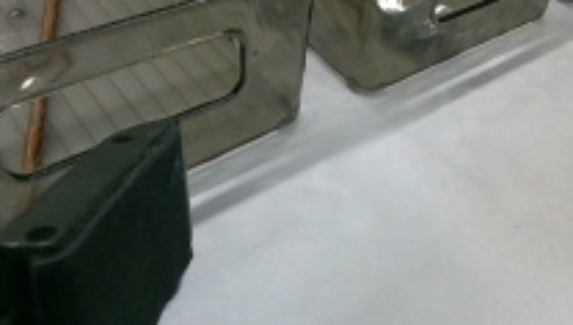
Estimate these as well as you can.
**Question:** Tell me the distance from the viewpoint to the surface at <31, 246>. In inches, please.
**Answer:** That's 3 inches.

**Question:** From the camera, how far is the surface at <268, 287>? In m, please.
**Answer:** Roughly 0.21 metres from the viewpoint.

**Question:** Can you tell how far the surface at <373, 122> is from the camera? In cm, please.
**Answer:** Roughly 27 centimetres from the viewpoint.

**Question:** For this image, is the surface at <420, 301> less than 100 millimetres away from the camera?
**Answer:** No

